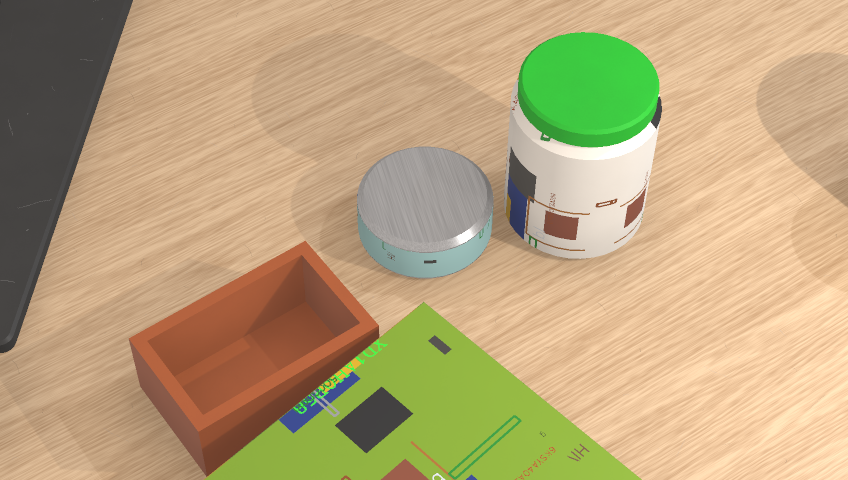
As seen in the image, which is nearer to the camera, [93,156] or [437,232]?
[437,232]

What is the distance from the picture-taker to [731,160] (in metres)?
1.063

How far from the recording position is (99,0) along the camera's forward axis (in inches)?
44.70

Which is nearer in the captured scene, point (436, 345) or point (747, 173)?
point (436, 345)

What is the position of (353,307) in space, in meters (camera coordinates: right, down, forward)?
(-0.041, 0.039, 0.926)

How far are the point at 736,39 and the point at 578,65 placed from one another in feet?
0.745

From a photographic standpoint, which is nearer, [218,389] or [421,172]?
[218,389]

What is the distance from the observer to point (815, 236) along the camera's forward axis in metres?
1.025

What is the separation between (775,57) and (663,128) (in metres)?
0.108

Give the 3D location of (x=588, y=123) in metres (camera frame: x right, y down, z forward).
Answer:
(0.094, -0.067, 0.921)

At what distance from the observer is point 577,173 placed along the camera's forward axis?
941 mm

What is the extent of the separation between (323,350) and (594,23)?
0.364m

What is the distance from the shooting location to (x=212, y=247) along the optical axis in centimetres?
101.6

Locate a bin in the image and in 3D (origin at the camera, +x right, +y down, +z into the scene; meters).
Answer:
[248,351], at (-0.105, 0.067, 0.964)

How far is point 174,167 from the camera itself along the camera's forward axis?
3.466 feet

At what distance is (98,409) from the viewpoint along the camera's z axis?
941mm

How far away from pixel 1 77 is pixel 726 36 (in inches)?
19.77

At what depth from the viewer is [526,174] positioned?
3.171ft
